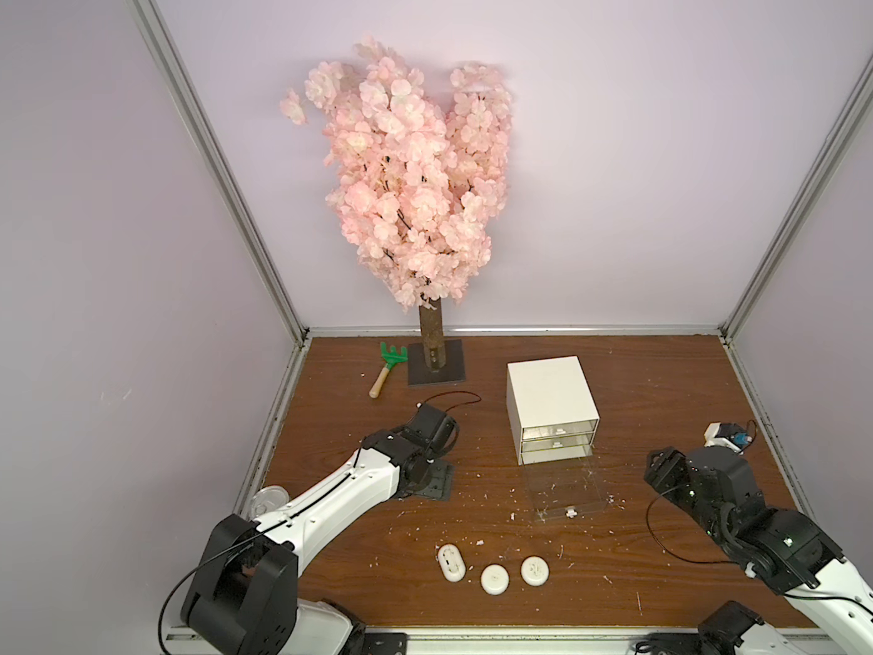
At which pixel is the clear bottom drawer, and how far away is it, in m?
(556, 491), 0.939 m
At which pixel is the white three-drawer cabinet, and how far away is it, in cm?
(552, 410), 90.0 cm
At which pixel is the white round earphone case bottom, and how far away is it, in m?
(495, 578), 0.815 m
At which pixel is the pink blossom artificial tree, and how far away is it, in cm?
(420, 190), 67.1 cm
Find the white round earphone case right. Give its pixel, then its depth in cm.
(535, 568), 81.9 cm
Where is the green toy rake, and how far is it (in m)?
(391, 356), 1.179 m
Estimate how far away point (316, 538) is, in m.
0.48
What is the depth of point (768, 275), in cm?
108.0
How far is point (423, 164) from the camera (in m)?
0.67
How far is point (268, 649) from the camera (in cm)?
44.3
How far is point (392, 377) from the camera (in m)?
1.14
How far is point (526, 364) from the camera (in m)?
0.96
